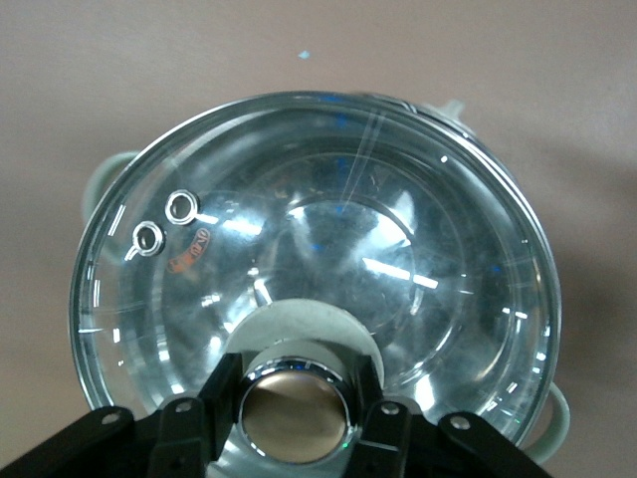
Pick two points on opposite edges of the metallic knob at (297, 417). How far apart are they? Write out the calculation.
True size ≈ 3.7 cm
Edges: (241, 417), (345, 417)
Apparent size = 345 - 241 = 104 px
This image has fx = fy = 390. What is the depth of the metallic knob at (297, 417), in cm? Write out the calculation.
Distance from the camera = focal length * true size / apparent size = 390 * 3.7 / 104 = 13.9 cm
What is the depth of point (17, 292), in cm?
36.4
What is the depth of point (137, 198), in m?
0.182
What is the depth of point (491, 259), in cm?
19.0
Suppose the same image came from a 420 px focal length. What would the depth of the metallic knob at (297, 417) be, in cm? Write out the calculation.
Distance from the camera = focal length * true size / apparent size = 420 * 3.7 / 104 = 14.9 cm
